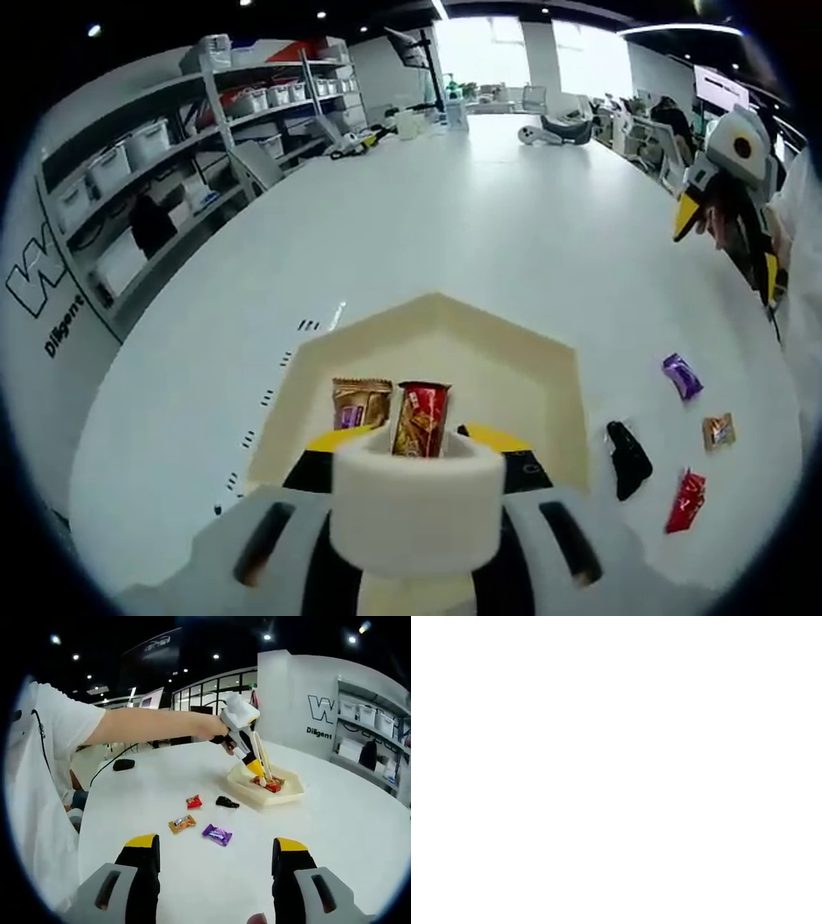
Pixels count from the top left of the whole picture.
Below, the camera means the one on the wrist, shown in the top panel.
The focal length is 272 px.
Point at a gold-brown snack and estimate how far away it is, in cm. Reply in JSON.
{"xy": [360, 401], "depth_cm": 16.4}
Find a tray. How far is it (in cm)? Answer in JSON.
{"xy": [520, 361], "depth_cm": 17.0}
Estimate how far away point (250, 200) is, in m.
1.727
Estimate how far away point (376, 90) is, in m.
3.456
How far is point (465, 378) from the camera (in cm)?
17.8
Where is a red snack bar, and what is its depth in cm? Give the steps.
Pixel: (421, 420)
Edge pixels: (398, 417), (445, 422)
Apparent size = sqrt((445 - 398)^2 + (422 - 417)^2) = 47 px
True size ≈ 2.7 cm
Depth = focal length * true size / apparent size = 272 * 2.7 / 47 = 15.6 cm
